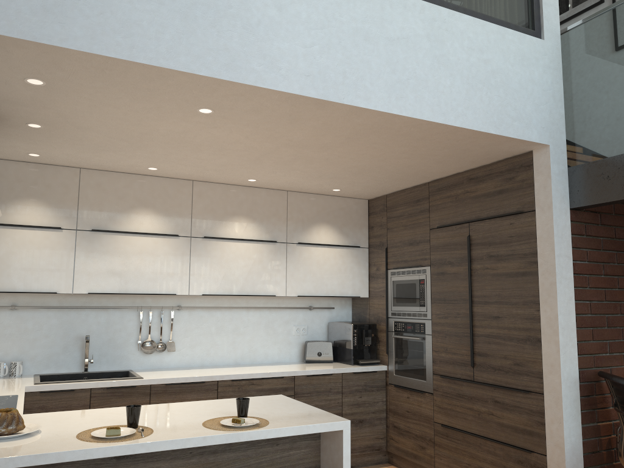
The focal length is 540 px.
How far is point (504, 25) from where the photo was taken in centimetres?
338

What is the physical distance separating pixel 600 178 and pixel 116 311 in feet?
12.0

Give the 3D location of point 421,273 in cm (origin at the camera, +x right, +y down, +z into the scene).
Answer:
(91, 33, 448)

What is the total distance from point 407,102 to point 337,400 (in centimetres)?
269

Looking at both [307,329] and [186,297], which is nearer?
[186,297]

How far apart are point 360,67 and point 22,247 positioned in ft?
8.90

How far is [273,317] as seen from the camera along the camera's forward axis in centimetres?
501

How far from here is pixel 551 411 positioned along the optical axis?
10.8ft

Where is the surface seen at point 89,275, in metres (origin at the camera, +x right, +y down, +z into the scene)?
(-1.66, 0.31, 4.03)

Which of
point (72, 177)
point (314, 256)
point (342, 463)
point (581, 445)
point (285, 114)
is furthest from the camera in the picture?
point (314, 256)

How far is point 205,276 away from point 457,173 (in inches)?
85.5

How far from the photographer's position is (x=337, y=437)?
257 cm

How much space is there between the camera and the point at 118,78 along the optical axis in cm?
245

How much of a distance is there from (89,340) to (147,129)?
6.53ft

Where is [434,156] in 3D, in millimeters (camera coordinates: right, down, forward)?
(836, -531, 3696)

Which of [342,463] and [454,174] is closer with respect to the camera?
[342,463]

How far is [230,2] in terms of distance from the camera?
251 centimetres

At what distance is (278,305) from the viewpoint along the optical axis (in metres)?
5.04

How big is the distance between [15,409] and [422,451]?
3106 millimetres

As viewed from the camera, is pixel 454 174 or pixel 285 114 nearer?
pixel 285 114

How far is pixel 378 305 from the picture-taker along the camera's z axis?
196 inches

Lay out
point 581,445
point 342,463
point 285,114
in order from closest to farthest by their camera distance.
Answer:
point 342,463 < point 285,114 < point 581,445

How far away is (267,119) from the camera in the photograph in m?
2.97
